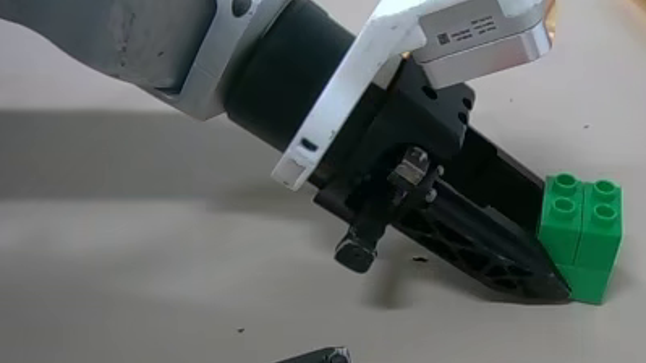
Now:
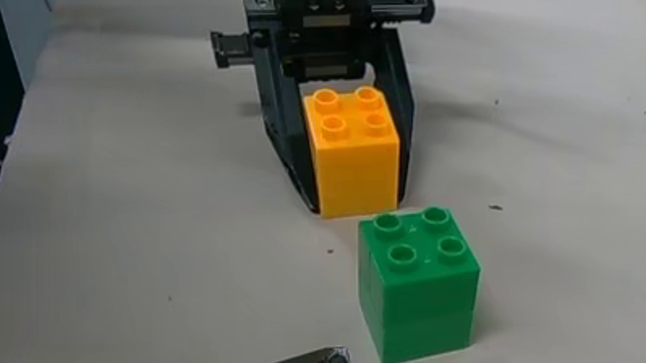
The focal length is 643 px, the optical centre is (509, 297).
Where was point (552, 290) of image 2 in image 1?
[478, 358]
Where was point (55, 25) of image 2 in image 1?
out of view
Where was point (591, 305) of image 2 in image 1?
out of view
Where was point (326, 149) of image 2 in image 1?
moved
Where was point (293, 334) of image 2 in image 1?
out of view
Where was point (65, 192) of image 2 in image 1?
out of view
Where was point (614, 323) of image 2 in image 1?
out of view
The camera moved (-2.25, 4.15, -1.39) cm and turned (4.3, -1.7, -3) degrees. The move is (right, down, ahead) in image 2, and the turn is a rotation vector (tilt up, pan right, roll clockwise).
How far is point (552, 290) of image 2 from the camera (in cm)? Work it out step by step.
Match in image 1: (478, 358)
Lens distortion: small
Without the rotation = (478, 358) rotated by (-4.3, 1.7, 3) degrees = (492, 406)
Shift in y = 406 - 290 = 116 px
Pixels from centre = 406 - 297 = 109 px
Depth = (focal length × move down - pixels from centre × move ahead) / shift = (643 × 4.15 - 109 × (-1.39)) / 116 = (2668.45 - (-151.51)) / 116 = 2819.96 / 116 = 24.3 cm
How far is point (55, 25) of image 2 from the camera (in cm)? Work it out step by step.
Match in image 1: out of view, so can't triangulate
Estimated depth ≈ 32.2 cm
